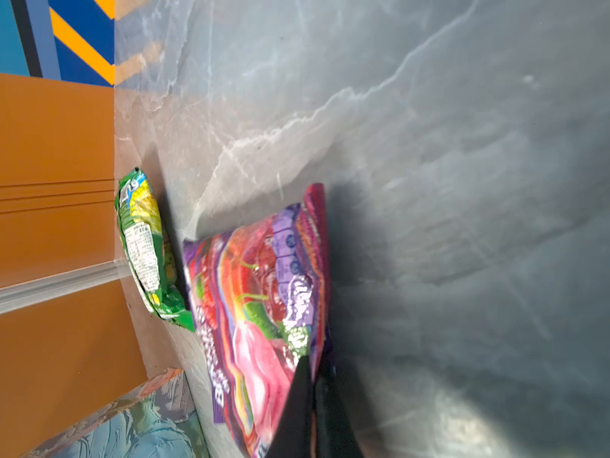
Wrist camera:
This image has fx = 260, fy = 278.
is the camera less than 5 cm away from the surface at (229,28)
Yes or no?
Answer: no
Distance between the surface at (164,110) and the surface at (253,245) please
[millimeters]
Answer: 175
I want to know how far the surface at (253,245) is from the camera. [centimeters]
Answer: 11.1
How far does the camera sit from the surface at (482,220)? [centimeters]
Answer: 6.3
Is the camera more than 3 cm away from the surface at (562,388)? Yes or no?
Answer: yes
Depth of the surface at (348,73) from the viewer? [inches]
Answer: 3.2
